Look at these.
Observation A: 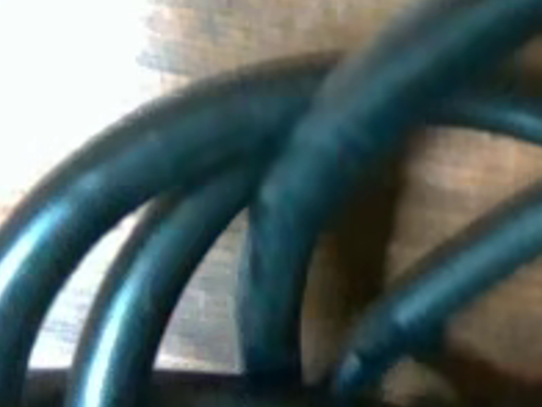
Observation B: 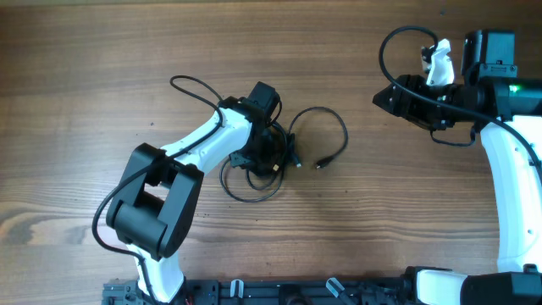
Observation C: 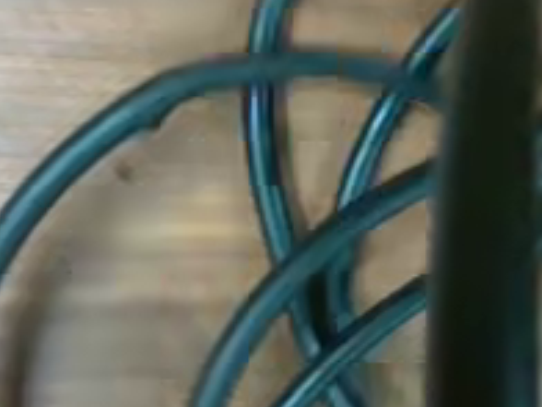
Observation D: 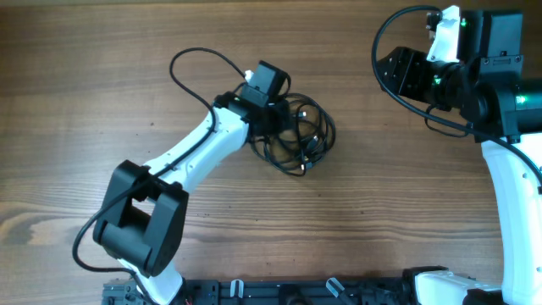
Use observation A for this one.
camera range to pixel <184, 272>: 9.1cm
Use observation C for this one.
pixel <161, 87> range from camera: 15.8cm
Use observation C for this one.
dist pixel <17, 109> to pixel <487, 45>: 10.6cm
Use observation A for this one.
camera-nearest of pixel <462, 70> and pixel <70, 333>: Pixel <462, 70>
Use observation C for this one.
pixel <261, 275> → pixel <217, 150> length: 2.4cm
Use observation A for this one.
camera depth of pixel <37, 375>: 10.0cm
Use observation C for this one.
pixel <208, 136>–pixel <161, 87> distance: 1.2cm
